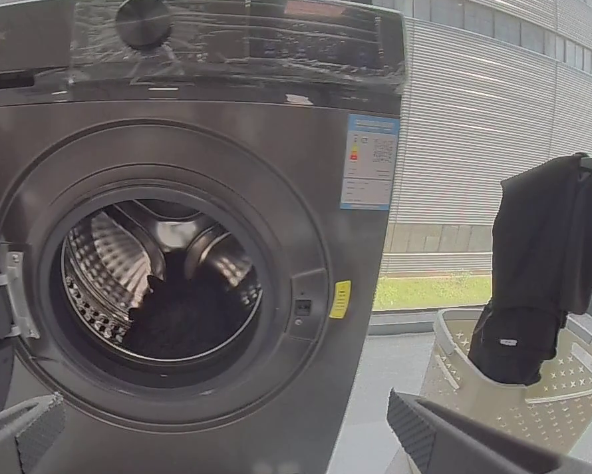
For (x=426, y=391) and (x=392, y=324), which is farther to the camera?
(x=392, y=324)

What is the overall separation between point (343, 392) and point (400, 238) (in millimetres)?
761

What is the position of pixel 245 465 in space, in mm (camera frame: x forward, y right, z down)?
(527, -71, 392)

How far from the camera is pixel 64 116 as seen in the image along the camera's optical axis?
0.993 ft

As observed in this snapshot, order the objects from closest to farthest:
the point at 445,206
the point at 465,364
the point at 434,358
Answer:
the point at 465,364 → the point at 434,358 → the point at 445,206

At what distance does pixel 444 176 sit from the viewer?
1.139 meters

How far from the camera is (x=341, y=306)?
45.5 centimetres

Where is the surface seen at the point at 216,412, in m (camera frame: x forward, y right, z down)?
(0.481, -0.112, 0.268)

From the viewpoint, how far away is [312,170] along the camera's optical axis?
1.273 feet

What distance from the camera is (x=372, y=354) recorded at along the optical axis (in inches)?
44.90

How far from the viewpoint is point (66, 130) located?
0.309m

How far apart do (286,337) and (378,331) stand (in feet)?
2.883

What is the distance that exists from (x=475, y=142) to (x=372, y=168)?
92.9 cm

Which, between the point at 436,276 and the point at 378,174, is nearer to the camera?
the point at 378,174

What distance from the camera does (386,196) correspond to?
0.421 meters

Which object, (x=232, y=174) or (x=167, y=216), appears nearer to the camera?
(x=232, y=174)

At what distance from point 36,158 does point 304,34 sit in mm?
330

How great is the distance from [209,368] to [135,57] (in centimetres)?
43.7

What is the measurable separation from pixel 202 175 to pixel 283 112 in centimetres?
11.4

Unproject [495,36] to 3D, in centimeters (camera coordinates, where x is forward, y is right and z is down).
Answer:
(104.2, 72.6, -67.6)

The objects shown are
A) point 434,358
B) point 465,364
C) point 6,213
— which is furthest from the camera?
point 434,358

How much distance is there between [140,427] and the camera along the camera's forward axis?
0.460 meters

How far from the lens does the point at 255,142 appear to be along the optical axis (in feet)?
1.192
